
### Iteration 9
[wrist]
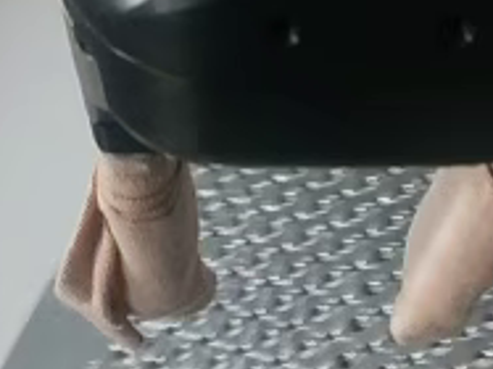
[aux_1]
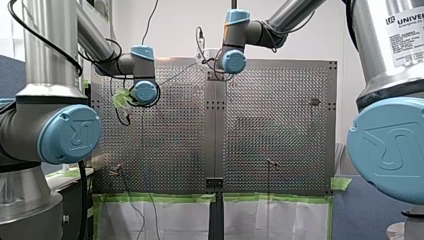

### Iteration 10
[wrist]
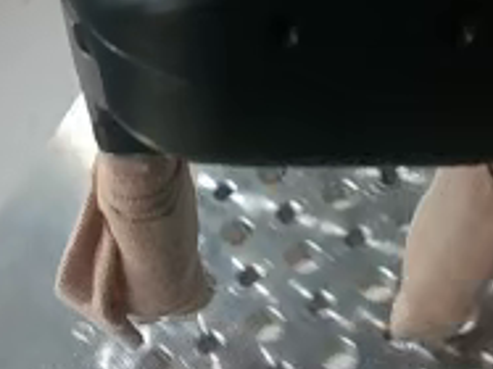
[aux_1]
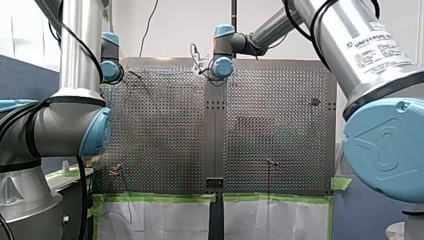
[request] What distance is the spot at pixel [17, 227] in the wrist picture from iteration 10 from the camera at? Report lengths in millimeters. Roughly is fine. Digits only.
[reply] 227
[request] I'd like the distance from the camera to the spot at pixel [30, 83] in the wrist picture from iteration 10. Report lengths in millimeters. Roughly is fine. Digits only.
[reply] 1289
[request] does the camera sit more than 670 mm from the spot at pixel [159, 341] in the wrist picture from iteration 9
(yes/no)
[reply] no
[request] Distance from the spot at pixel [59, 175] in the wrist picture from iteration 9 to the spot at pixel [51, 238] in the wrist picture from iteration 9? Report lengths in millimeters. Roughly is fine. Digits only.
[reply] 48
